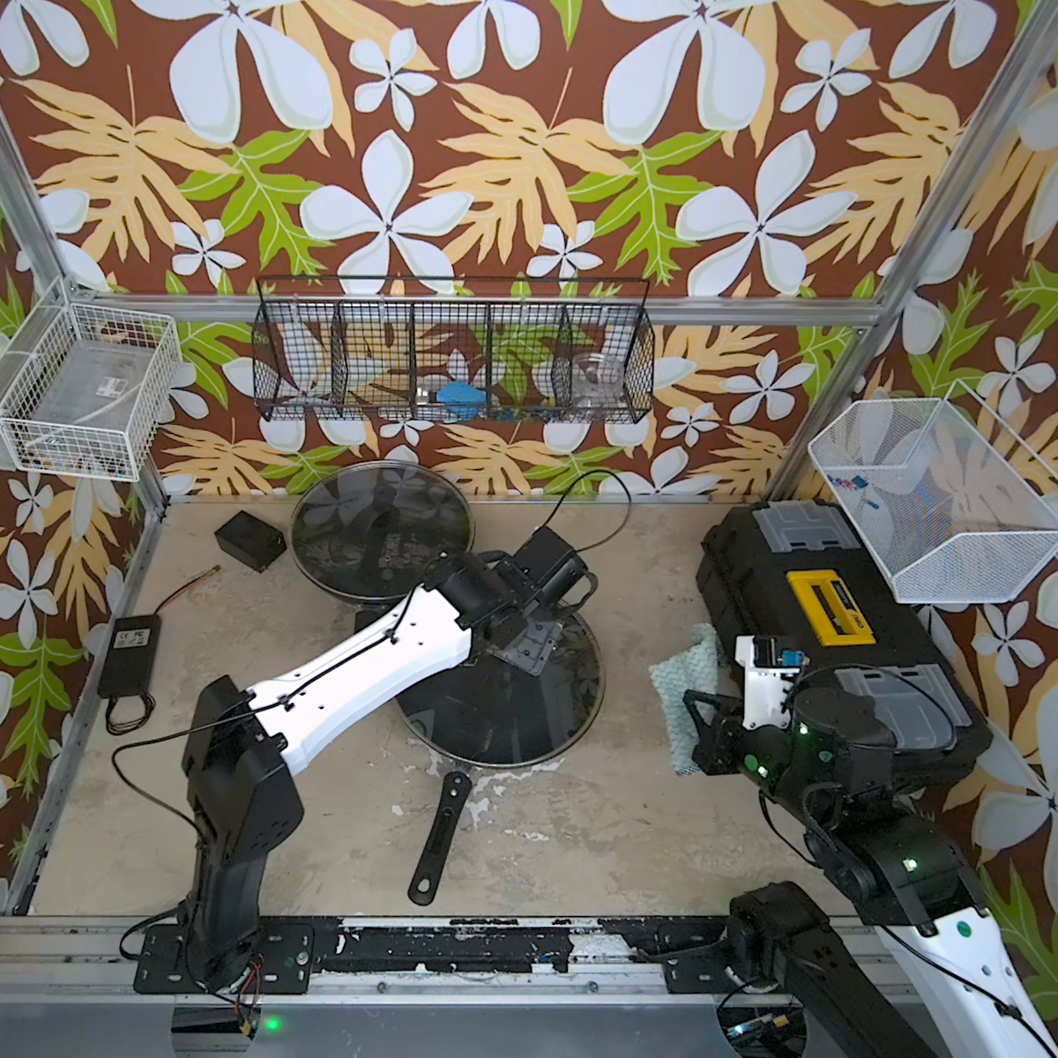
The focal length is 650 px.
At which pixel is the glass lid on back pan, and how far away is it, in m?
(364, 530), 0.954 m
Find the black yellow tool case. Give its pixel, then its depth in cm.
(797, 575), 90.3 cm
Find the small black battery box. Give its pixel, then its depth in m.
(256, 544), 1.109 m
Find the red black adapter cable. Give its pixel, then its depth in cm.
(115, 730), 92.7 cm
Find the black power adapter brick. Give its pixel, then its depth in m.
(129, 663), 0.989 m
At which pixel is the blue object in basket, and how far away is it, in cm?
(461, 398), 96.0 cm
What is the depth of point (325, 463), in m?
1.203
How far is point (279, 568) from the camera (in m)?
1.134
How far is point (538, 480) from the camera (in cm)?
125.3
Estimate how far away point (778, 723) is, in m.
0.646
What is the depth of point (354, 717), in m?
0.504
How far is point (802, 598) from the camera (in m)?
0.873
